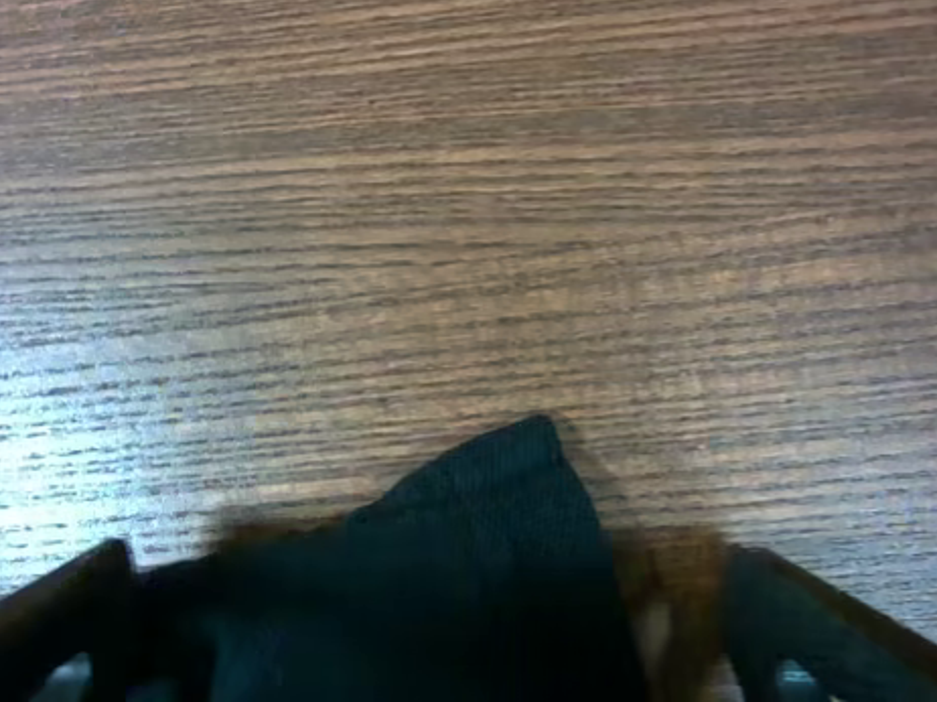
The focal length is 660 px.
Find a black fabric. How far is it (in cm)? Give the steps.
Position in the image: (439, 601)
Edge pixels: (148, 574), (610, 557)
Size in pixels = √((610 − 148)² + (574 − 557)²) = 462 px
Actual size ≈ 7.5 cm
Distance from the camera = focal length × actual size ÷ size in pixels = 660 × 7.5 ÷ 462 = 10.7 cm
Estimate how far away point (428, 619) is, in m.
0.101
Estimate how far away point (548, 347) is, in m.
0.106
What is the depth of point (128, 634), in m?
0.092
